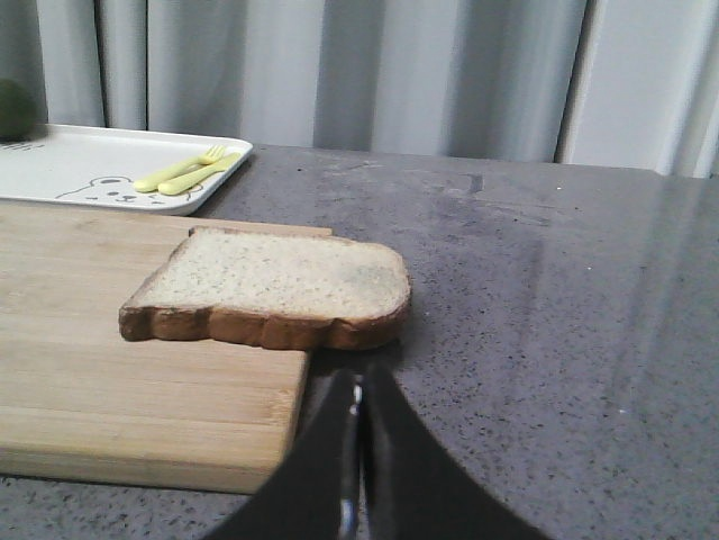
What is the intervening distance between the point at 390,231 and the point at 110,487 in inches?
12.17

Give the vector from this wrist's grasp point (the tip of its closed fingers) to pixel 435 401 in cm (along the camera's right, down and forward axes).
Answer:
(3.5, 3.7, 14.8)

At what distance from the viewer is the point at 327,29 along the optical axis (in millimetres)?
705

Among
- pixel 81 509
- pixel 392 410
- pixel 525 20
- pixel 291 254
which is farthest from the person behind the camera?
pixel 525 20

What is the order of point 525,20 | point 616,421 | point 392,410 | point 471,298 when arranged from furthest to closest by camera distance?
point 525,20 → point 471,298 → point 616,421 → point 392,410

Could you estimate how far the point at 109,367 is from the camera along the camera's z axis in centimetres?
24.4

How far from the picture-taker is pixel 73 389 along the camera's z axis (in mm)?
229

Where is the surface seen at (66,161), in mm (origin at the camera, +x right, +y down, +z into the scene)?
(-299, -99, 577)

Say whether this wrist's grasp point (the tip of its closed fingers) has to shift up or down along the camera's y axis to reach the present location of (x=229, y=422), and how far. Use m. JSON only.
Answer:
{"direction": "down", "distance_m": 0.032}

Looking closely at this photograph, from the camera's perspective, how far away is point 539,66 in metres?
0.709

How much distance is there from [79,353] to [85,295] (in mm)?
59

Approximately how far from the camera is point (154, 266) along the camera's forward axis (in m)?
0.343

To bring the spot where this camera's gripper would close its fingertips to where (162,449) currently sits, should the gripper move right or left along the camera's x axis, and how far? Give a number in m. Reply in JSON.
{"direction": "left", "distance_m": 0.073}

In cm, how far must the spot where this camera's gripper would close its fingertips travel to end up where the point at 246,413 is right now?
11.9

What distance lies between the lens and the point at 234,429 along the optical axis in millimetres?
213

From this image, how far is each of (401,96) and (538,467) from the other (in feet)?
1.924

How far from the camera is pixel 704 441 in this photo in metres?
0.249

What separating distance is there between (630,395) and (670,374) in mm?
36

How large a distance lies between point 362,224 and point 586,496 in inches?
11.89

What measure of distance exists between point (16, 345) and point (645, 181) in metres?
0.672

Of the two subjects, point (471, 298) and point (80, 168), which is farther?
point (80, 168)

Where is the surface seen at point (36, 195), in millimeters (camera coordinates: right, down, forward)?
(-274, -53, 479)

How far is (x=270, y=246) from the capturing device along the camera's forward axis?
1.107 ft

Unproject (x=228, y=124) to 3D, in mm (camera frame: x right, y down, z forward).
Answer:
(-179, -186, 779)

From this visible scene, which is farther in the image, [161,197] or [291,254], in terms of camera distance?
[161,197]

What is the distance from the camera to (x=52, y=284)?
31.2 cm
